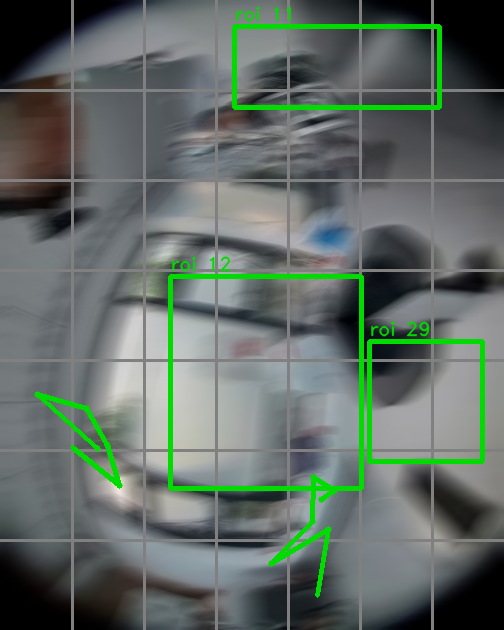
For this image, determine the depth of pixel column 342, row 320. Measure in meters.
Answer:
0.10 metres
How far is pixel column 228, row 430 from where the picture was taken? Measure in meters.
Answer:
1.12 metres
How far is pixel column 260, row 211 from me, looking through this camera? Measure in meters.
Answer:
1.28 metres
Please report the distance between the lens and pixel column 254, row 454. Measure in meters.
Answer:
1.07 metres
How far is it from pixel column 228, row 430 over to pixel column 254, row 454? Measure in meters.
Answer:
0.34 metres
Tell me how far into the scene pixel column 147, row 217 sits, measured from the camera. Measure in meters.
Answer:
1.41 metres
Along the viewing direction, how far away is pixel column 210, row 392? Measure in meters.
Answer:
1.21 metres
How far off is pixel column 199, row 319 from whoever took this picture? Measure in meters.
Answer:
1.41 metres
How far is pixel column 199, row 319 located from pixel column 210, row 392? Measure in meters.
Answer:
0.69 metres
